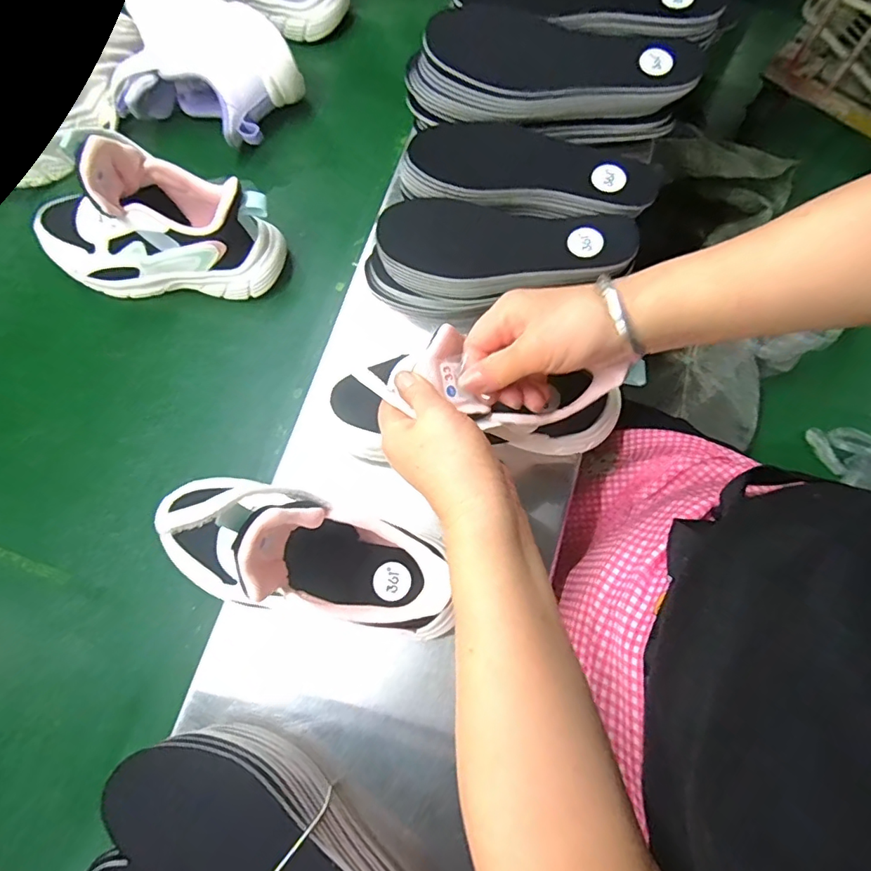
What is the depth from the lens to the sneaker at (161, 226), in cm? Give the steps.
Opposite edges: (47, 202), (273, 286)
Real size parallel to the image plane ≈ 21.2 cm
Size in pixels = √((273 − 47)² + (286 − 202)²) = 241 px
Focal length ≈ 510 px
Depth = focal length × real size ÷ size in pixels = 510 × 21.2 ÷ 241 = 44.9 cm
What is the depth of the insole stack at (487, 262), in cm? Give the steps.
Opposite edges: (375, 236), (633, 264)
Real size parallel to the image plane ≈ 21.9 cm
Size in pixels = √((633 − 375)² + (264 − 236)²) = 260 px
Depth = focal length × real size ÷ size in pixels = 510 × 21.9 ÷ 260 = 43.0 cm
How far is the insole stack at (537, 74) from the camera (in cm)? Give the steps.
Opposite edges: (409, 62), (694, 88)
Real size parallel to the image plane ≈ 26.0 cm
Size in pixels = √((694 − 409)² + (88 − 62)²) = 286 px
Depth = focal length × real size ÷ size in pixels = 510 × 26.0 ÷ 286 = 46.4 cm
